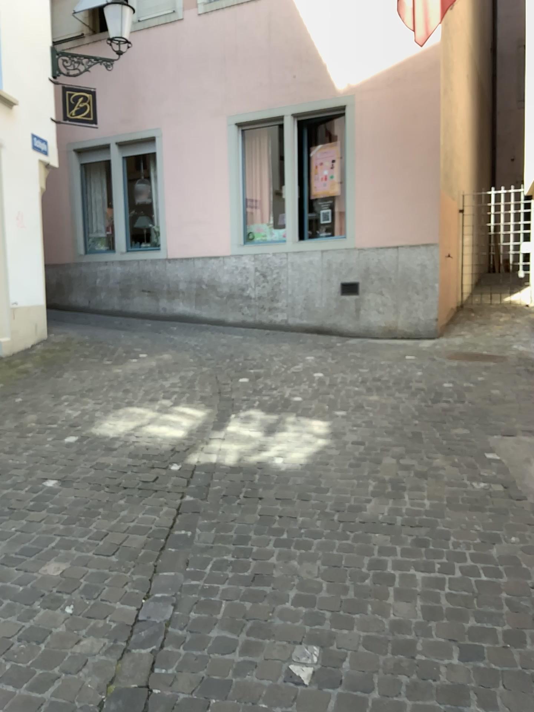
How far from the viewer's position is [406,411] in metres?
4.71

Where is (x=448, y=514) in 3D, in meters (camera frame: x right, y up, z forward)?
(0.89, -0.80, 2.96)

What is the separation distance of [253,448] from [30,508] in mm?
1476

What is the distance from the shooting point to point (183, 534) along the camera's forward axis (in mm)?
2883

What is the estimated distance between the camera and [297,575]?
249 centimetres

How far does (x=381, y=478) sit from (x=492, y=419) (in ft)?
4.81

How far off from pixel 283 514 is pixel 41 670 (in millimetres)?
1371

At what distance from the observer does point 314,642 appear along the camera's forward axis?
208 cm

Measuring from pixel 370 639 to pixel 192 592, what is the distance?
742mm

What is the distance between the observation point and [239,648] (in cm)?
207

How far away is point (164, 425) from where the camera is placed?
4.53 meters

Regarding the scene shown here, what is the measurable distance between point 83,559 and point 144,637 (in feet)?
2.10

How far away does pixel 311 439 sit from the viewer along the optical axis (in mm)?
4172

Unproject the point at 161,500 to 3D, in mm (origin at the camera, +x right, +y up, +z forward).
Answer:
(-581, -799, 3254)

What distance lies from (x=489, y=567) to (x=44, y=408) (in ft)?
12.3

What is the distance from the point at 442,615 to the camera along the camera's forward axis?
2189 mm

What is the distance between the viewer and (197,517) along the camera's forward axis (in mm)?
3057

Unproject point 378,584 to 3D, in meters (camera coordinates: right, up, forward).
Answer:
(0.44, -0.92, 2.40)
